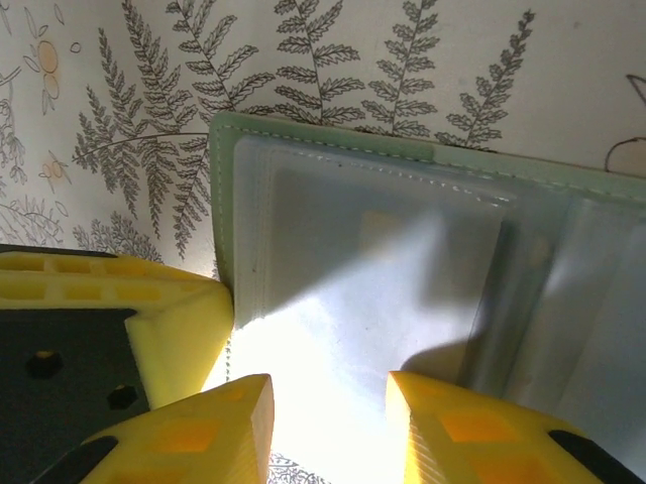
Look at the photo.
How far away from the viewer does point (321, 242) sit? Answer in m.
0.09m
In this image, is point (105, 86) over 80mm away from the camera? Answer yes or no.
yes
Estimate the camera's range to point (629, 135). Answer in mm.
64mm
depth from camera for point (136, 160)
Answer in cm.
13cm
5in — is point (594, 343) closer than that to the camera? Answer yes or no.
yes
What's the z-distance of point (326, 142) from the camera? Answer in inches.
4in
